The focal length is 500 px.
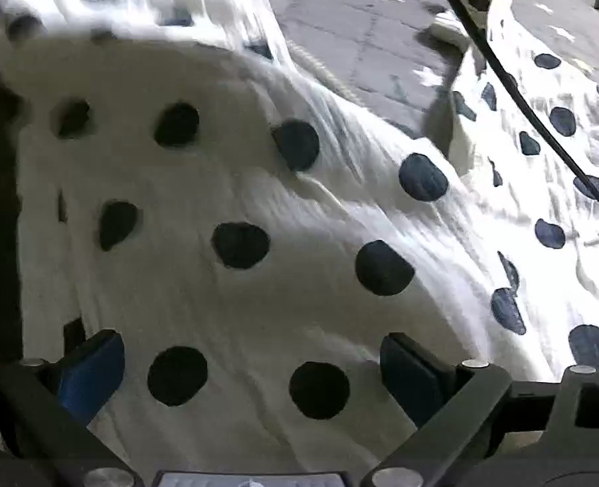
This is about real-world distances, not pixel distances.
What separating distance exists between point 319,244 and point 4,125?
0.540 feet

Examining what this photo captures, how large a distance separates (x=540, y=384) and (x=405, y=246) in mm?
78

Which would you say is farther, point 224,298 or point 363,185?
point 363,185

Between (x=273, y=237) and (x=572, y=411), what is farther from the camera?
(x=273, y=237)

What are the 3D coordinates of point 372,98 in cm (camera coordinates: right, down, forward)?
(4.1, -7.8, 25.8)

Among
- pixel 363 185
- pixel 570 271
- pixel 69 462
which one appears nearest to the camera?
pixel 69 462

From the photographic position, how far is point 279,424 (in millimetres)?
141

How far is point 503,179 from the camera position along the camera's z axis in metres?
0.227

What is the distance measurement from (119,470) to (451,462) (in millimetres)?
49

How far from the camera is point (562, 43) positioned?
37.7cm

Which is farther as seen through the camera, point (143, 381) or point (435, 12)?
point (435, 12)

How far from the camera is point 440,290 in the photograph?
0.157 metres

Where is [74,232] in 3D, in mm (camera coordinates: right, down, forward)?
(-84, -3, 171)

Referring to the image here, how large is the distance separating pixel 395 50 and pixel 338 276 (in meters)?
0.196

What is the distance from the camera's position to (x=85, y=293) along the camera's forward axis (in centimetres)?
15.8

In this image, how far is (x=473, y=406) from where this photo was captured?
0.084m

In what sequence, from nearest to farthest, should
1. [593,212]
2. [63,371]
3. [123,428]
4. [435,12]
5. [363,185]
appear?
[63,371]
[123,428]
[363,185]
[593,212]
[435,12]

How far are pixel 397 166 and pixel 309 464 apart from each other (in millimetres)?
109

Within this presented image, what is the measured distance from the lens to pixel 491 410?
0.083 meters

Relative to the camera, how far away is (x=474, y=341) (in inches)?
5.93

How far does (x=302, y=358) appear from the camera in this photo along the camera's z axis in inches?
5.91

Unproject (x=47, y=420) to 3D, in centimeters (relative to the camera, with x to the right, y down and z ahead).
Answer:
(-4.2, 3.1, 7.2)
